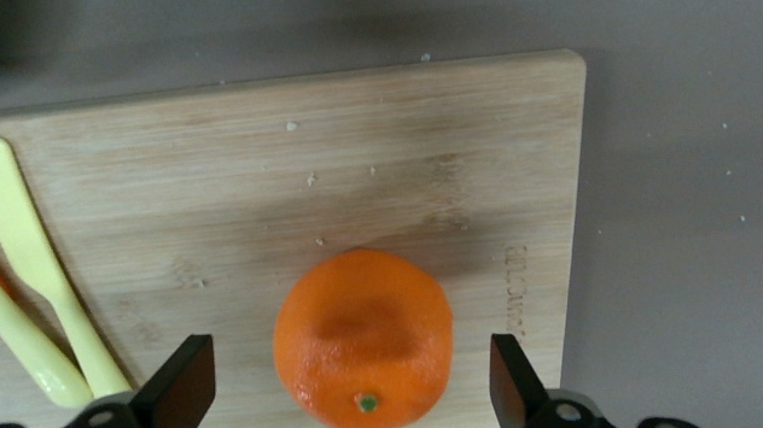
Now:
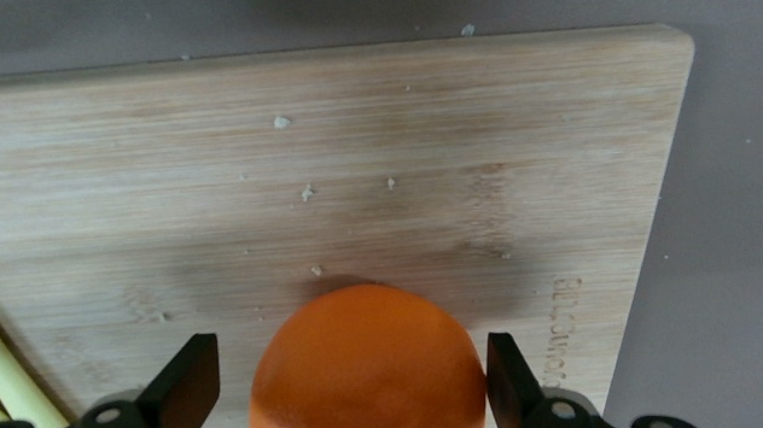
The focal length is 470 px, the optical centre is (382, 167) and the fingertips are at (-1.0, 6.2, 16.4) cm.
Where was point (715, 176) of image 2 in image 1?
[626, 163]
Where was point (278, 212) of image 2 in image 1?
[290, 195]
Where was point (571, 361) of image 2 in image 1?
[528, 319]
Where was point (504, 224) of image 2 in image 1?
[460, 202]
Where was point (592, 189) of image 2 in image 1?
[524, 173]
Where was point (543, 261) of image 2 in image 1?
[494, 231]
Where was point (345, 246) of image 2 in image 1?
[341, 221]
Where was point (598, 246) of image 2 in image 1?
[536, 219]
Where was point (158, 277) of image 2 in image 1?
[200, 250]
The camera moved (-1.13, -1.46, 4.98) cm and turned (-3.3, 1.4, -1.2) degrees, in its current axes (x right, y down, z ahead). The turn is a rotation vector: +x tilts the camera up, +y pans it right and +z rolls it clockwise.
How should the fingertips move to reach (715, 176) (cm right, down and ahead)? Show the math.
Match in image 1: (626, 163)
Lens distortion: small
Without the rotation = (626, 163) rotated by (3.3, -1.4, 1.2) degrees = (612, 141)
Shift in x = 612 − 715 = -103 px
Pixels from centre = 612 − 382 = 230 px
Depth = (focal length × move right − pixels from centre × move ahead) ÷ shift = (470 × (-1.13) − 230 × 4.98) ÷ (-103) = (-531.1 − 1145.4) ÷ (-103) = -1676.5 ÷ (-103) = 16.3 cm
Right of the camera ≈ 11.7 cm
Down from the camera ≈ 0.3 cm
Offset = (right, down, depth) − fingertips = (11.7, 0.3, 16.3) − (-1.0, 6.2, 16.4) = (12.7, -5.9, -0.1) cm
Is that point where the fingertips would close? no
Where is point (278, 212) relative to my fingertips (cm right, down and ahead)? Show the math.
Match in image 1: (290, 195)
Lens distortion: small
Without the rotation = (290, 195) rotated by (3.3, -1.4, 1.2) degrees = (278, 166)
Shift in y = 166 − 212 = -46 px
Pixels from centre = 166 − 167 = -1 px
Depth = (focal length × move down − pixels from centre × move ahead) ÷ shift = (470 × (-1.46) − (-1) × 4.98) ÷ (-46) = (-686.2 − (-4.98)) ÷ (-46) = -681.22 ÷ (-46) = 14.8 cm
Right of the camera = (x − centre x) × depth ÷ focal length = (278 − 382) × 14.8 ÷ 470 = -3.3 cm
Down from the camera = (y − centre y) × depth ÷ focal length = (212 − 167) × 14.8 ÷ 470 = 1.4 cm
Offset = (right, down, depth) − fingertips = (-3.3, 1.4, 14.8) − (-1.0, 6.2, 16.4) = (-2.3, -4.8, -1.6) cm
Is that point where the fingertips would close? no
